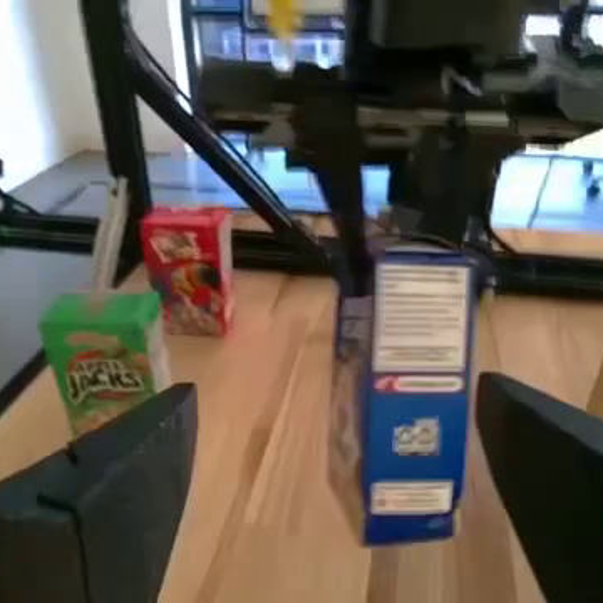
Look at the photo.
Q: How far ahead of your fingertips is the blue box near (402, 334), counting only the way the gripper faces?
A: 9.9 centimeters
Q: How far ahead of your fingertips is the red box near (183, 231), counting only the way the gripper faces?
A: 38.7 centimeters
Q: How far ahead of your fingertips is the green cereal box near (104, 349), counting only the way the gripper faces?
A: 24.2 centimeters
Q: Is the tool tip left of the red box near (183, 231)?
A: no
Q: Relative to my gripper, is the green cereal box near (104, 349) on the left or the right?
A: left
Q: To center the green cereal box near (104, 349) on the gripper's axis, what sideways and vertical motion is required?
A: left: 13.7 centimeters and down: 10.6 centimeters
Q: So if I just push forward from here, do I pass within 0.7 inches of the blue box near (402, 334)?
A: no
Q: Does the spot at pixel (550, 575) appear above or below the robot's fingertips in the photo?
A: below
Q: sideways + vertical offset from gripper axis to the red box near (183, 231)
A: left: 10.6 centimeters and down: 5.8 centimeters
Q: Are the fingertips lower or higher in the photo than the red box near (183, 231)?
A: lower
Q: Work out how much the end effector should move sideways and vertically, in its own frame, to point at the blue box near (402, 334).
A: right: 3.4 centimeters and down: 3.0 centimeters
